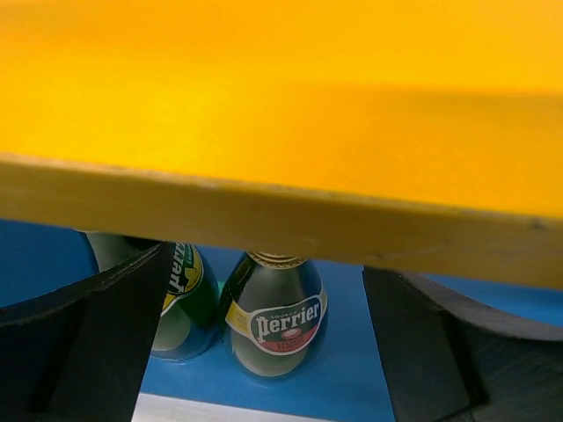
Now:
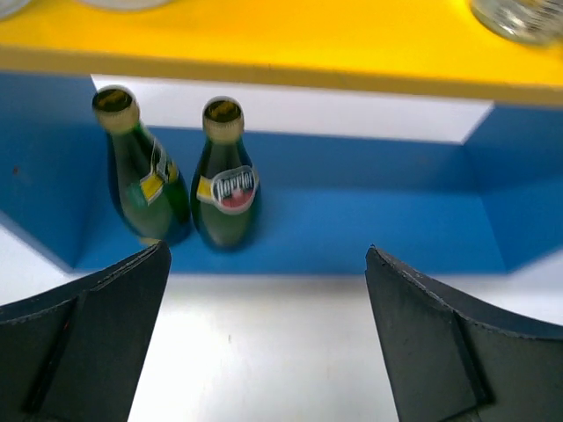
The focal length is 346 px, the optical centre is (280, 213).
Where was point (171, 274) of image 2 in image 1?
[184, 395]
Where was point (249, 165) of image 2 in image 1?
[316, 293]
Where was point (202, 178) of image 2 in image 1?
[235, 303]
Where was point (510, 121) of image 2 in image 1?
out of view
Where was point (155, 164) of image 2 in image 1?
hidden
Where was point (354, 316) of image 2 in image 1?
out of view
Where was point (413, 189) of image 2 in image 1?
[548, 301]
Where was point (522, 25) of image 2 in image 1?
out of view
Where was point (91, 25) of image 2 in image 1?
out of view
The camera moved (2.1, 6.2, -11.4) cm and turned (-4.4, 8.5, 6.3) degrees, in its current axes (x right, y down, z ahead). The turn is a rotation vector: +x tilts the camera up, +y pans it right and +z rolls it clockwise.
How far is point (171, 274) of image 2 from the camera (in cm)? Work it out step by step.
Same point in image 1: (184, 395)
Lens distortion: small
Corrected for the turn = (184, 395) rotated by (4.4, -8.5, -6.3) degrees = (151, 382)
Shift in y = 382 - 274 = 108 px
Pixels from centre = 382 - 213 = 169 px
Depth = (focal length · move down - pixels from centre · move ahead) / shift = (346 · 6.2 - 169 · (-11.4)) / 108 = (2145.2 - (-1926.6)) / 108 = 4071.8 / 108 = 37.7 cm
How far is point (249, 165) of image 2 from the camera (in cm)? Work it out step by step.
Same point in image 1: (316, 293)
Lens distortion: small
Corrected for the turn = (316, 293) rotated by (4.4, -8.5, -6.3) degrees = (271, 264)
Shift in y = 264 - 165 = 99 px
Pixels from centre = 264 - 213 = 51 px
Depth = (focal length · move down - pixels from centre · move ahead) / shift = (346 · 6.2 - 51 · (-11.4)) / 99 = (2145.2 - (-581.4)) / 99 = 2726.6 / 99 = 27.5 cm
